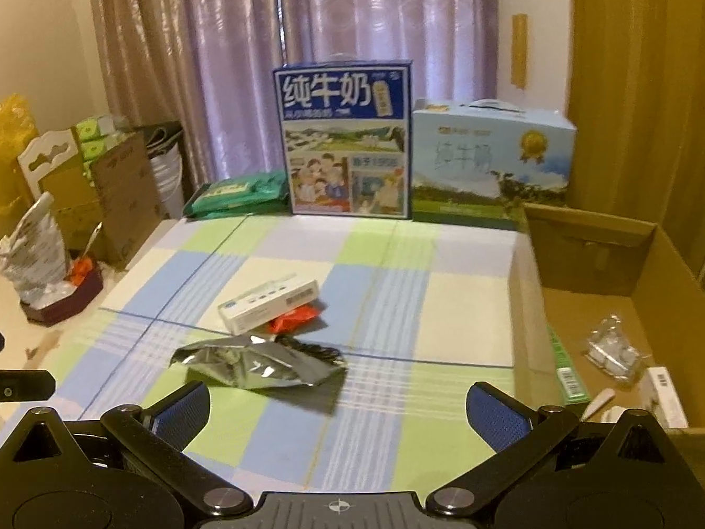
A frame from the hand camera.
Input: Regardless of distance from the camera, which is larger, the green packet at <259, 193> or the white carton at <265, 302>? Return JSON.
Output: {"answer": "green packet"}
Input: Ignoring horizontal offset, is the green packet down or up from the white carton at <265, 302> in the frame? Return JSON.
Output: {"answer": "up"}
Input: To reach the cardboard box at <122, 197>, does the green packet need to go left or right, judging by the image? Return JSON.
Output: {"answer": "left"}
